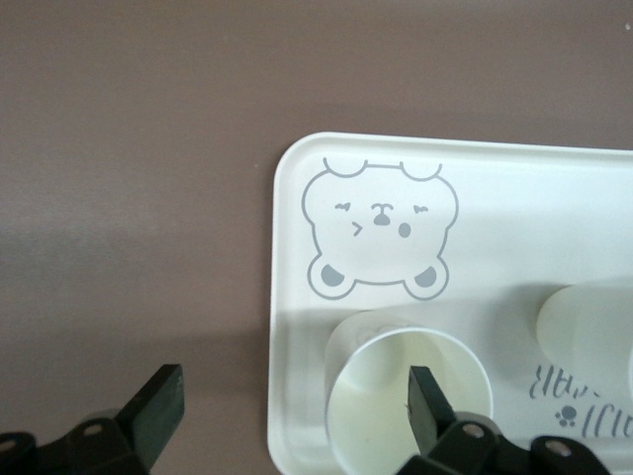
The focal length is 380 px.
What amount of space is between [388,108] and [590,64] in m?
0.149

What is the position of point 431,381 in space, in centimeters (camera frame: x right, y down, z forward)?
(3.9, 4.9, 13.3)

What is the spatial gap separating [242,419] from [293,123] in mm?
192

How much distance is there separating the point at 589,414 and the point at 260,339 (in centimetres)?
23.7

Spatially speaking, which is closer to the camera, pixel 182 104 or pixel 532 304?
pixel 182 104

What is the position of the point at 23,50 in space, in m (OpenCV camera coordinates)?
(-0.177, -0.114, 0.227)

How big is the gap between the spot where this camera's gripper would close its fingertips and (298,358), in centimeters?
8.0

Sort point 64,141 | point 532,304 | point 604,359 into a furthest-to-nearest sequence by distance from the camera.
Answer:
1. point 532,304
2. point 64,141
3. point 604,359

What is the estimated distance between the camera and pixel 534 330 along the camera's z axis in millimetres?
262

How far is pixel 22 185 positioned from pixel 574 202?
35.7 cm

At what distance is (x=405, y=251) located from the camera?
25.1 cm

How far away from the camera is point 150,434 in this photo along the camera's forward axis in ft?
0.404

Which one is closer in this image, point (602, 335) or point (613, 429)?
point (602, 335)

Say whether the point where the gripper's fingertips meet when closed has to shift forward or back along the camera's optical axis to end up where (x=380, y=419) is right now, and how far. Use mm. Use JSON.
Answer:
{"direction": "forward", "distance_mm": 63}

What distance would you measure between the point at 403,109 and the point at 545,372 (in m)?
0.205

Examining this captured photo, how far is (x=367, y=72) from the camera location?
24.8cm

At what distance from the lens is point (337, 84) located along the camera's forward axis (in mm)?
247

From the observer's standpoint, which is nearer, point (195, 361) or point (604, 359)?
point (604, 359)

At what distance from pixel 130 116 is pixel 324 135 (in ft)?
0.395

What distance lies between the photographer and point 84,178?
0.232 m

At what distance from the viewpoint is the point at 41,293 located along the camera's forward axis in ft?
0.759

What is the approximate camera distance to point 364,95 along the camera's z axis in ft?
0.815

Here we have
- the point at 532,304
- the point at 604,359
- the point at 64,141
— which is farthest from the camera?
the point at 532,304

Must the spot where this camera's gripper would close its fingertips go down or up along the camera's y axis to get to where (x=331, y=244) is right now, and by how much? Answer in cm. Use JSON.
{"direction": "up", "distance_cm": 6.0}

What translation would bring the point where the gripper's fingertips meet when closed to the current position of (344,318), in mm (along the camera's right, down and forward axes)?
(26, -13, 83)

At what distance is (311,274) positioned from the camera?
0.244 meters

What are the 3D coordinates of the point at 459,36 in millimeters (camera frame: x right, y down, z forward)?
(93, -137, 254)
